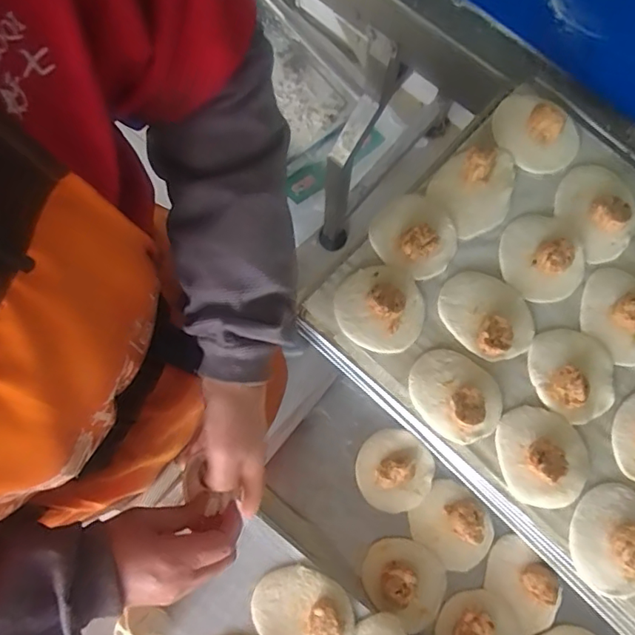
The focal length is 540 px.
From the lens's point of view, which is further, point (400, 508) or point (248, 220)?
point (400, 508)

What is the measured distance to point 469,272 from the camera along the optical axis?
61.7 cm

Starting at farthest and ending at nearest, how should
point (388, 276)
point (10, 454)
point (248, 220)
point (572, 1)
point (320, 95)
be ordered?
point (320, 95) → point (572, 1) → point (388, 276) → point (248, 220) → point (10, 454)

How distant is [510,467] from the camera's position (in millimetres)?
570

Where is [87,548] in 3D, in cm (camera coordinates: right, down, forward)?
(-16.8, 16.9, 39.2)

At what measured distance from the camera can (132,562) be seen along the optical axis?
38.7 centimetres

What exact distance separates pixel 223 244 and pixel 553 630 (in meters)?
0.57

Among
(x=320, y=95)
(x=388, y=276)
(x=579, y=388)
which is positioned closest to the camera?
(x=579, y=388)

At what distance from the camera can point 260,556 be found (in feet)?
1.90

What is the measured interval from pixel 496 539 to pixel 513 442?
0.12 m

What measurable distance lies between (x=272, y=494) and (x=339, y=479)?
0.271 feet

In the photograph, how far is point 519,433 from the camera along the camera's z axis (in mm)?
574

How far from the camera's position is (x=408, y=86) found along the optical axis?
64.80 inches

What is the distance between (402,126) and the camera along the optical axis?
158.4 cm

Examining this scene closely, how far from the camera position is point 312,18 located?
159.3cm

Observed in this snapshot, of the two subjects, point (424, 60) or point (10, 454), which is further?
point (424, 60)

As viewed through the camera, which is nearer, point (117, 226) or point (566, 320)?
point (117, 226)

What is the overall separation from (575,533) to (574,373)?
168mm

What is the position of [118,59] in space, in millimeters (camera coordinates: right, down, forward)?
(-100, -130, 269)

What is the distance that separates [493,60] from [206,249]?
0.55 meters

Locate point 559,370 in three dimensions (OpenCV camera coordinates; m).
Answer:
(0.258, 0.056, 0.571)

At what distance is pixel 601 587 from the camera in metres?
0.55

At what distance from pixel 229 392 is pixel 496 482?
33.4 centimetres
